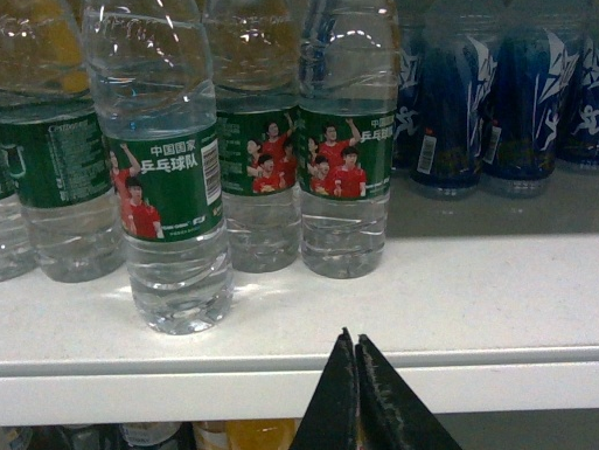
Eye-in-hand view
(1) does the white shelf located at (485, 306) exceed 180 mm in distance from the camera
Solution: yes
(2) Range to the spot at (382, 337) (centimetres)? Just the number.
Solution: 27.6
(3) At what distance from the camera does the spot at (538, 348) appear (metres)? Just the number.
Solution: 0.264
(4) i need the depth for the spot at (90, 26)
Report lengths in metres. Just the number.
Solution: 0.215
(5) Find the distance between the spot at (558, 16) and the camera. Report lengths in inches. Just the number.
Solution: 15.3
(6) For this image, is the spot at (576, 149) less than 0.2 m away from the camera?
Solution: no
